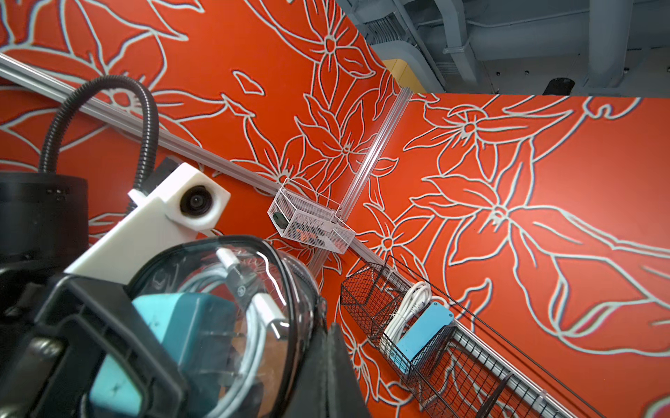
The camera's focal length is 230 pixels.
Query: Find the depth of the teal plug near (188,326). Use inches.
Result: It's about 4.1in away.
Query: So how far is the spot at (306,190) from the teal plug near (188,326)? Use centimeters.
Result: roughly 69.6cm
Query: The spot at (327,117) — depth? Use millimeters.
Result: It's 738mm away.
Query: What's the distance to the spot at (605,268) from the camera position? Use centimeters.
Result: Its depth is about 41.0cm.
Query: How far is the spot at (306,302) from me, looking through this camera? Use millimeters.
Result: That's 107mm.
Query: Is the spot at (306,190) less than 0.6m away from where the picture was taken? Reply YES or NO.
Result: NO
